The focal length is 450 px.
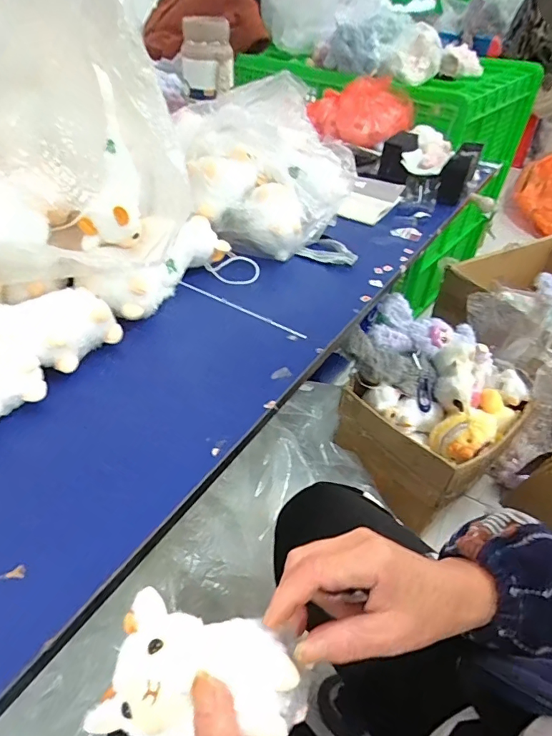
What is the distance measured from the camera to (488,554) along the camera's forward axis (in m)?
0.296

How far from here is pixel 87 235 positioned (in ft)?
1.492

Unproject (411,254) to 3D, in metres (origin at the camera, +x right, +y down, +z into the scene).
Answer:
(0.191, -0.161, 0.631)

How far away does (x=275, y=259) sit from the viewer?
58.7 cm

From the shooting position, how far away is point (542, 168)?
7.228 ft

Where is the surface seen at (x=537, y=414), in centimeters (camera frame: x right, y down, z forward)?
(53.7, 9.5, 92.0)

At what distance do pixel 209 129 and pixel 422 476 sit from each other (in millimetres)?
630

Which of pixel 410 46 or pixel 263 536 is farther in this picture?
pixel 410 46

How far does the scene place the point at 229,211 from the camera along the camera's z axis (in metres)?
0.559

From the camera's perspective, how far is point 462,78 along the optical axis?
3.569 ft

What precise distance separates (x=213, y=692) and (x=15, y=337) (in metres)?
0.310

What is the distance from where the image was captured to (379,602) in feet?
0.849

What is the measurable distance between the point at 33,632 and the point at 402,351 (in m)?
0.745

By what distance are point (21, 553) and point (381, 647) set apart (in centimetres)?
31.6

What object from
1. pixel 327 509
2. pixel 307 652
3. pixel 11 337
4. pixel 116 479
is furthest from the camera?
pixel 327 509

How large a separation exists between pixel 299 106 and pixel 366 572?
21.82 inches

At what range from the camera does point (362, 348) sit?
83.4cm

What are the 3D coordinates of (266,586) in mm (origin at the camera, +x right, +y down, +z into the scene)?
(-12, 279, 573)

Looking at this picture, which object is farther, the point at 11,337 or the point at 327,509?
the point at 327,509

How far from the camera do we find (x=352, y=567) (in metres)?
0.255

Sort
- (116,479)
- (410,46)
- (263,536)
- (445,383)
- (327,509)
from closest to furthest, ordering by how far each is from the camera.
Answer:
1. (116,479)
2. (327,509)
3. (263,536)
4. (445,383)
5. (410,46)

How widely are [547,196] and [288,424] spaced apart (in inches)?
74.37
